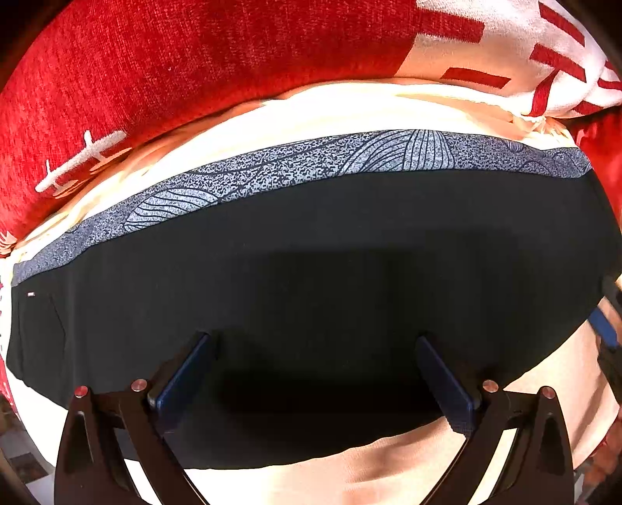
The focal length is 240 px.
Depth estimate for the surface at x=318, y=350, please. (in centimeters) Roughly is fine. around 10cm
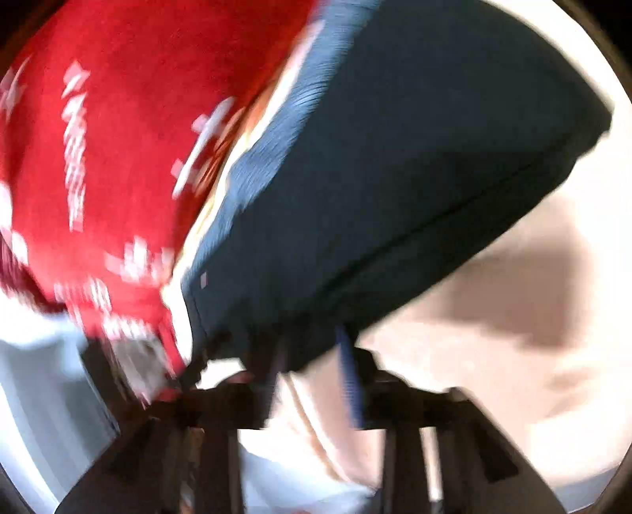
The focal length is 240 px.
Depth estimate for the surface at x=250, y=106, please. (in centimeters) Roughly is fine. around 19cm
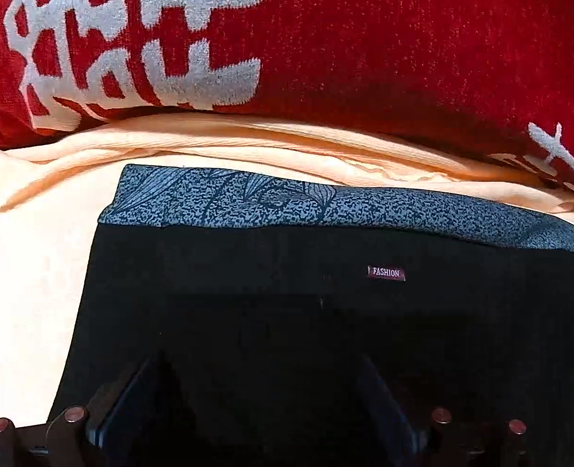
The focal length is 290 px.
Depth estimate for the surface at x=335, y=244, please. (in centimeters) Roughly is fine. around 14cm
